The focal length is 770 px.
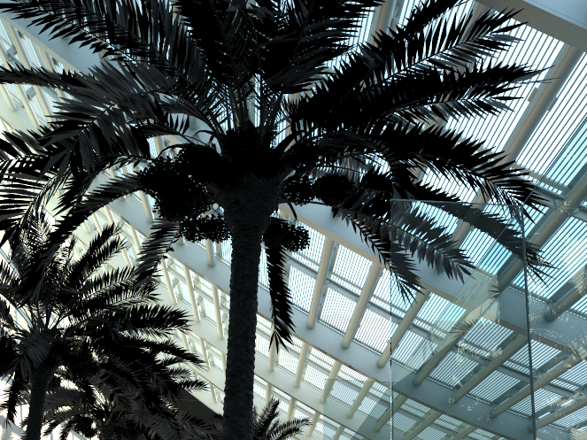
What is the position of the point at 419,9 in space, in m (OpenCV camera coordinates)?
(0.90, -1.49, 5.93)

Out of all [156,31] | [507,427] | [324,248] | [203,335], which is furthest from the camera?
[203,335]

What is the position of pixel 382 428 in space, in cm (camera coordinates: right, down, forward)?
(65, 150, 543)

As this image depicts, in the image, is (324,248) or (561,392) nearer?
(561,392)

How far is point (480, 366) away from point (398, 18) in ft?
23.0

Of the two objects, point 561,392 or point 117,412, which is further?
point 117,412

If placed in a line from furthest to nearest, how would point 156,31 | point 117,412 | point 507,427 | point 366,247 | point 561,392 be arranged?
1. point 117,412
2. point 366,247
3. point 156,31
4. point 507,427
5. point 561,392

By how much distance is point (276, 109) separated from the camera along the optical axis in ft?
21.5

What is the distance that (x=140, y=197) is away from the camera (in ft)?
64.7

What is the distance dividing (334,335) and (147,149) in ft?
41.0

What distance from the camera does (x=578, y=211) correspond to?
247cm

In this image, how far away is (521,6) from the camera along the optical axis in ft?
23.6

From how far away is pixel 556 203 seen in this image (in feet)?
8.76

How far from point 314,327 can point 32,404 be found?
8270 mm

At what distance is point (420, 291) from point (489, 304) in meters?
0.25

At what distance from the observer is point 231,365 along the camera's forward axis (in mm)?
6136

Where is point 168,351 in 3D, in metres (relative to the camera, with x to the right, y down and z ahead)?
(-1.96, 2.06, 11.95)

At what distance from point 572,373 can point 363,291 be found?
12.6 meters

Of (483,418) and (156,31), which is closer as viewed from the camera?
(483,418)

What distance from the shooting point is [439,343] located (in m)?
2.77

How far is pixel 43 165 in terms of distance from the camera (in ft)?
18.9

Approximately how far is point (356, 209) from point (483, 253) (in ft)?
15.0

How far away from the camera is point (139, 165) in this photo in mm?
17000
